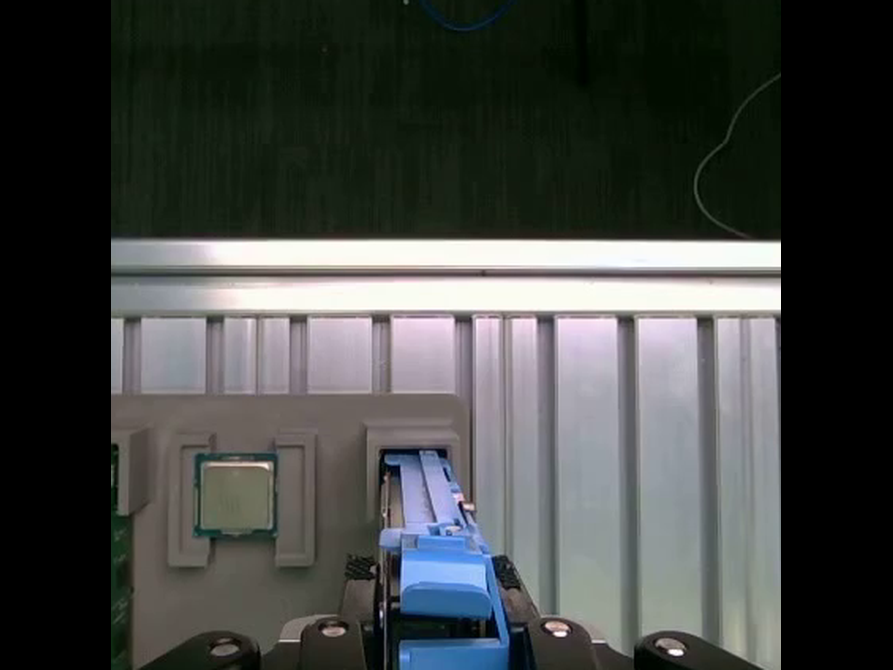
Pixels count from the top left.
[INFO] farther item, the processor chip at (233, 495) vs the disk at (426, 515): processor chip
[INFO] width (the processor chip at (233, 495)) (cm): 3.6
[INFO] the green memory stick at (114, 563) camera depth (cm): 26.7
